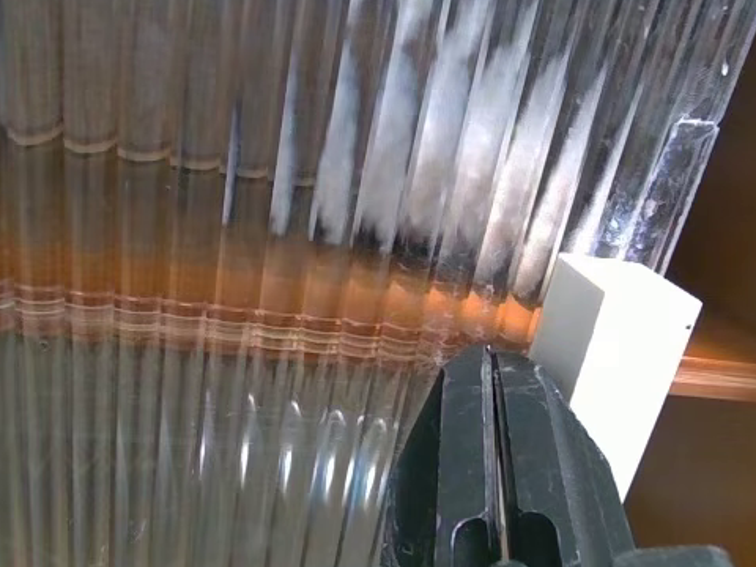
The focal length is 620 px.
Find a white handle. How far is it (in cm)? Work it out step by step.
Location: (610, 352)
Opposite edges: (533, 343), (666, 396)
Size in pixels = √((666 - 533)² + (396 - 343)²) = 143 px
True size ≈ 2.5 cm
Depth = focal length · true size / size in pixels = 620 · 2.5 / 143 = 10.8 cm
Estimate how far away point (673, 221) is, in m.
0.141
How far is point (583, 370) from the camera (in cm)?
10.4
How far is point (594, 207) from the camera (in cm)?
13.6
